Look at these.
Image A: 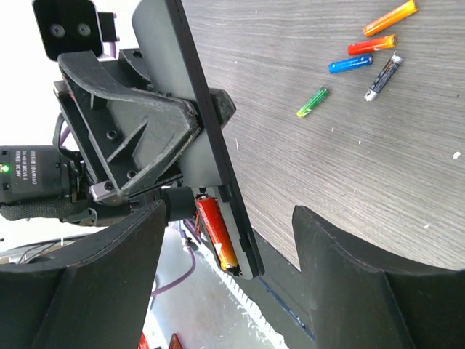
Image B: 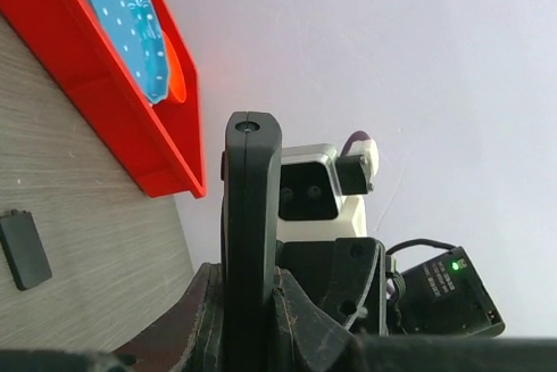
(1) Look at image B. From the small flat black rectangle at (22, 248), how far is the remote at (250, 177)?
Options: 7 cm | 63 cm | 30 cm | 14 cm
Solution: 30 cm
